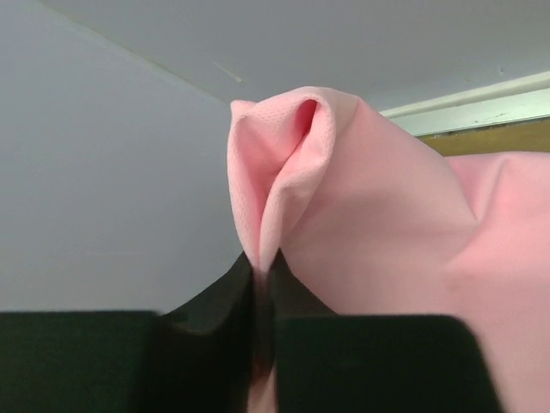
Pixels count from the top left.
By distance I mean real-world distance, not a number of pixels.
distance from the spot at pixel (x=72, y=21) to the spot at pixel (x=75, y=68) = 3 cm
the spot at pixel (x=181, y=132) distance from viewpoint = 29 cm
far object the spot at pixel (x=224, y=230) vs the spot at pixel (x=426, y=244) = the spot at pixel (x=224, y=230)
